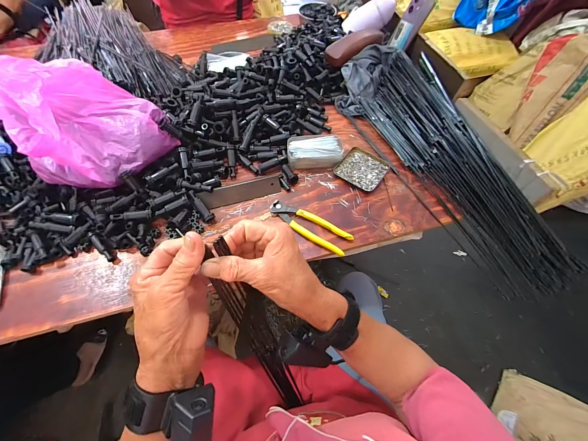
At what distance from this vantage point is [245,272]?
244 millimetres

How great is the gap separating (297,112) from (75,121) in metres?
0.43

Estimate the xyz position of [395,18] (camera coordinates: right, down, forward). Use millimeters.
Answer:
(274, -548, 691)

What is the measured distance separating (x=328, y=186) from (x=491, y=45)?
5.384ft

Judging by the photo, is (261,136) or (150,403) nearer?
(150,403)

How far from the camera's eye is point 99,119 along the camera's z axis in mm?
464

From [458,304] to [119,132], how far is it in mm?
1375

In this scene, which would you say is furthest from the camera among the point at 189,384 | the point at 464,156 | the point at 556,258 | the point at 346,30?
the point at 346,30

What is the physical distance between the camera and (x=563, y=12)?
110.1 cm

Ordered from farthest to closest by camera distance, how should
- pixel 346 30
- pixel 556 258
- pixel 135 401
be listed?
pixel 346 30, pixel 556 258, pixel 135 401

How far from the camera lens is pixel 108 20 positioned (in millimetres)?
754

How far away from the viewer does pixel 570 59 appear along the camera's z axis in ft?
3.41

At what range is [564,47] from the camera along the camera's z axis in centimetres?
107.2

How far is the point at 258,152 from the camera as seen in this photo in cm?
55.8

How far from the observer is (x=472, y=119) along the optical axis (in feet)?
1.79

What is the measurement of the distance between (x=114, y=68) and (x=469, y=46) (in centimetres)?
172.1

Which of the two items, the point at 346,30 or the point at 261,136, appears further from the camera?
the point at 346,30

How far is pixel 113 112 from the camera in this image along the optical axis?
0.47m

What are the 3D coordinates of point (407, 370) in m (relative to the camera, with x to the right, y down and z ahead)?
(0.135, 0.179, 0.303)

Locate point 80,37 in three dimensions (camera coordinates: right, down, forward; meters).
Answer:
(-0.567, -0.487, 0.676)

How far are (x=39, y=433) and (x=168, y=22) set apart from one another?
1530 mm

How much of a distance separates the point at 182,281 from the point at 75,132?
0.41 metres

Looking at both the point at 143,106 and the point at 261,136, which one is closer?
the point at 143,106
